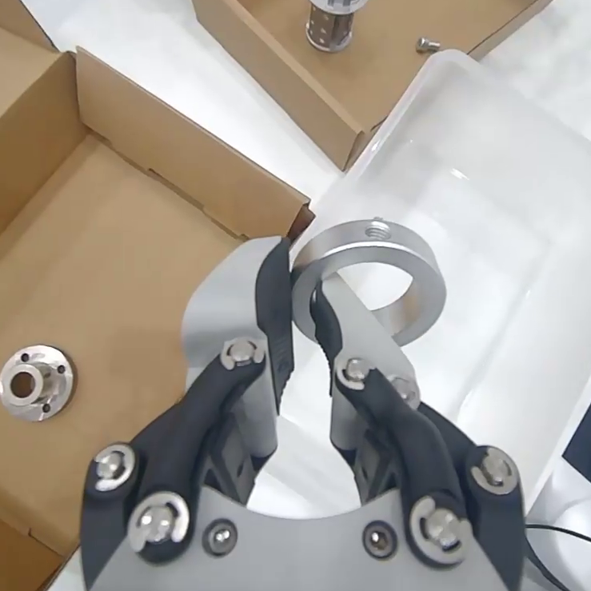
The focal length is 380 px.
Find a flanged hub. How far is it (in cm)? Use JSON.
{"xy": [32, 381], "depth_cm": 29.4}
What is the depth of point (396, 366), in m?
0.096
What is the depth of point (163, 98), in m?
0.350
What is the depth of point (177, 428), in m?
0.082
